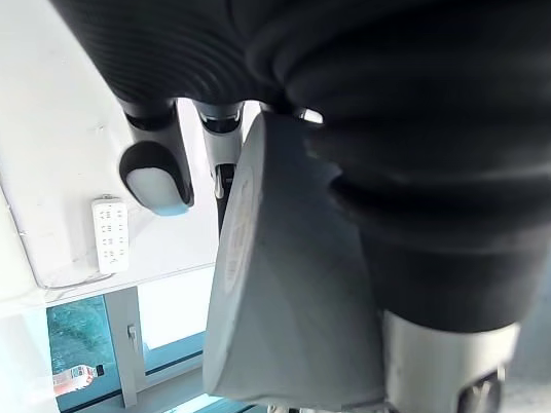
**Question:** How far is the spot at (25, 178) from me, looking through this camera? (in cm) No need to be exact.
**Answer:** approx. 63 cm

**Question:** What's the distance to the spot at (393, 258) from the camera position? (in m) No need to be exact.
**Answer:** approx. 0.06 m

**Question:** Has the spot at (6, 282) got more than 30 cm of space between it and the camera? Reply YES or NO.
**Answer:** YES

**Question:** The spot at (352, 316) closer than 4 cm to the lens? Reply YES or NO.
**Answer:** NO

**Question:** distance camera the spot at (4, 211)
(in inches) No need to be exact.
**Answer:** approx. 24 in

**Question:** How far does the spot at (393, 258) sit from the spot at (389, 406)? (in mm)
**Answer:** approx. 44 mm

